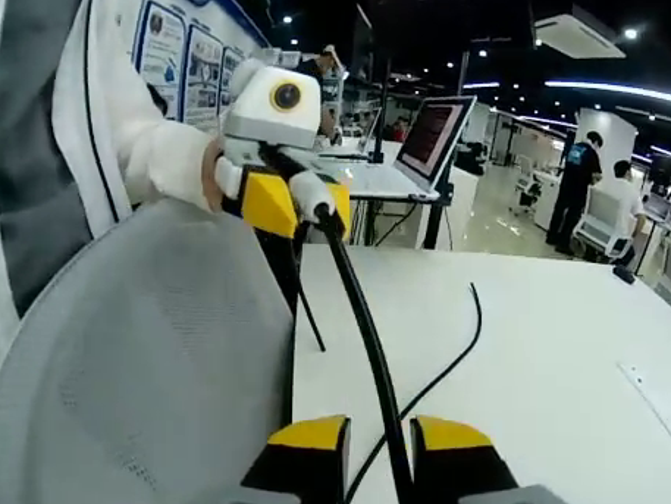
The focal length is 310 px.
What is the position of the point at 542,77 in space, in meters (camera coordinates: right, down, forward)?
(3.434, -3.240, 3.925)

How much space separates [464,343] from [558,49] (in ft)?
13.710

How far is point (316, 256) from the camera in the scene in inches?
26.97

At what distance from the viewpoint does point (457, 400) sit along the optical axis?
33.9 centimetres

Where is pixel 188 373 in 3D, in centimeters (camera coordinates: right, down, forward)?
(-13.8, 10.5, 24.5)

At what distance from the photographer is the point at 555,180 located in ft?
11.490

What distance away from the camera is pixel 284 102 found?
0.230 metres

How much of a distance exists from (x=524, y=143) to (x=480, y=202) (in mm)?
1896

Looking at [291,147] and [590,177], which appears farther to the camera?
[590,177]

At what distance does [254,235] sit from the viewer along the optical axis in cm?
43.6

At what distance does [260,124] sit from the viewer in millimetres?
232

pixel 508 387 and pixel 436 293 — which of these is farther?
pixel 436 293

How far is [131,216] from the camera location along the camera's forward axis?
0.231 meters

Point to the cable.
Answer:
(373, 353)

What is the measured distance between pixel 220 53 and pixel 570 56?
166.60 inches

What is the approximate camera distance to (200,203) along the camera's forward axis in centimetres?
30.2

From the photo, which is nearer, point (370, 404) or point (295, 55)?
point (370, 404)

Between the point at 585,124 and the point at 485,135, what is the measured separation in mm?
2145
